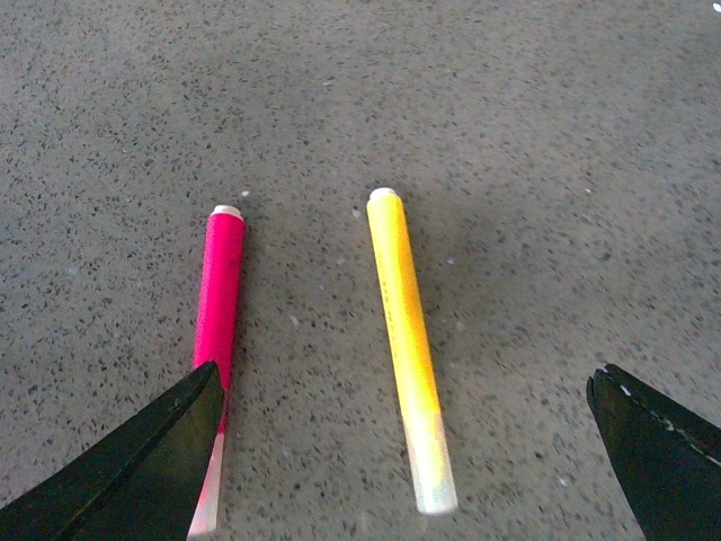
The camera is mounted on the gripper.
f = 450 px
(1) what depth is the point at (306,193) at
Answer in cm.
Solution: roughly 21.0 cm
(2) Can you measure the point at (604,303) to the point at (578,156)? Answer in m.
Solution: roughly 0.070 m
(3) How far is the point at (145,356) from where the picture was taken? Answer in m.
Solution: roughly 0.192 m
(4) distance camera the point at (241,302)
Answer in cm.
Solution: roughly 19.6 cm
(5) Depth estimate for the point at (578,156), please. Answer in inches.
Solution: roughly 8.2 in
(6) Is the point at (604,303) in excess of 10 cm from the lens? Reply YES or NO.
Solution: YES
